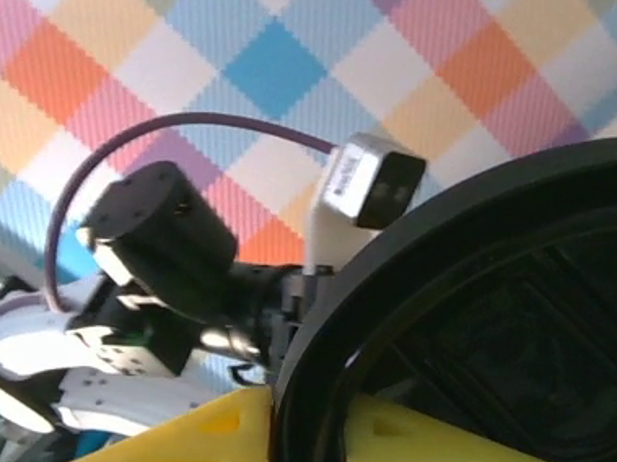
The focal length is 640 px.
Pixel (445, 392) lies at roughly 0.10 m from the camera.
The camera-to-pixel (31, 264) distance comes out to 0.80 m.
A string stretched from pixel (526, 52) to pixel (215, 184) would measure 0.40 m.
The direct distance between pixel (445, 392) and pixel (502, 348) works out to 0.01 m.
